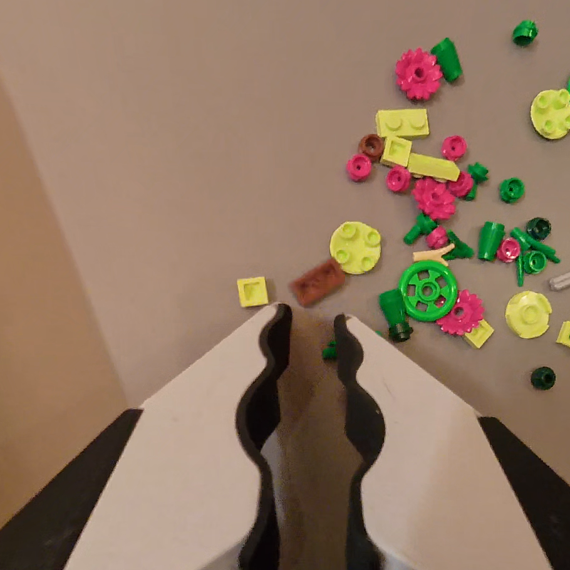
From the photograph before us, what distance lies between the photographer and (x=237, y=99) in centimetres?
16.3

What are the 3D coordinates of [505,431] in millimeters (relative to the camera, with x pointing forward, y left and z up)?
(86, -40, -27)

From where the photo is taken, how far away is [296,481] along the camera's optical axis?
0.147m

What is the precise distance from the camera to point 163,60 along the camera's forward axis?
16.1 centimetres

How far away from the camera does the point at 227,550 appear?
2.56 inches

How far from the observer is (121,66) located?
0.159 meters

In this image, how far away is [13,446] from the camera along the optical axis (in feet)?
0.455

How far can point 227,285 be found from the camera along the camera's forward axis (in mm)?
154

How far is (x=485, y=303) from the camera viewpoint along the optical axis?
0.538ft

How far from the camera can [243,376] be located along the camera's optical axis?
0.105 meters
